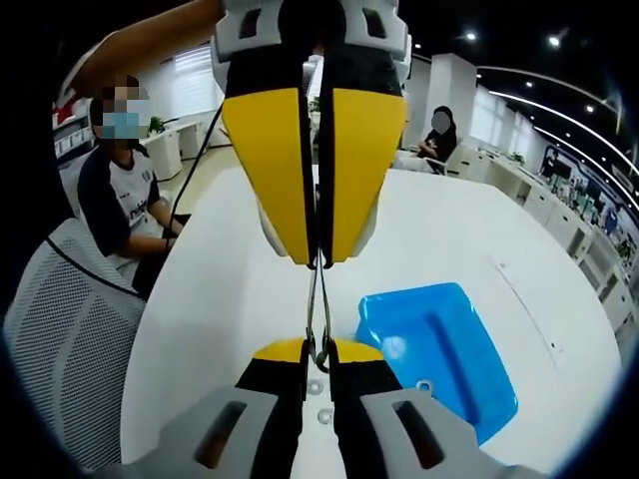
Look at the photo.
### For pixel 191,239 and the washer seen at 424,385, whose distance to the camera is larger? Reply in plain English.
That's pixel 191,239.

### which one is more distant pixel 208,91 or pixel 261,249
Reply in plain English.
My answer is pixel 208,91.

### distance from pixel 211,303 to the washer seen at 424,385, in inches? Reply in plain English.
Around 9.8 inches, point to point.

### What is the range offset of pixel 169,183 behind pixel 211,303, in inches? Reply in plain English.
85.6 inches more distance.

